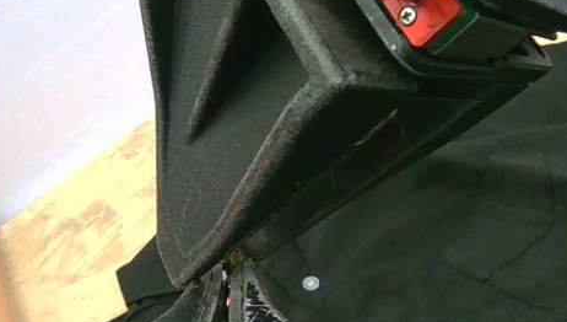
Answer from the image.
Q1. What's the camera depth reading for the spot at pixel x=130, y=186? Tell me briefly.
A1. I'd say 20.9 inches.

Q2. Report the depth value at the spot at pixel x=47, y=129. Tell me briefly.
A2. Its depth is about 22.9 inches.

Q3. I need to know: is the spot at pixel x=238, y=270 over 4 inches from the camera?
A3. Yep

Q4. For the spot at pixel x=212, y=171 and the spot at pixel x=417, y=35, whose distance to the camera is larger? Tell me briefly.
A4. The more distant is the spot at pixel x=212, y=171.

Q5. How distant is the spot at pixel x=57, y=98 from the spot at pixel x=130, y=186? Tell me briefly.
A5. I get 5.5 inches.

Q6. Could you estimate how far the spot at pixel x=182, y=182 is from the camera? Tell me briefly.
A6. Around 4.6 inches.

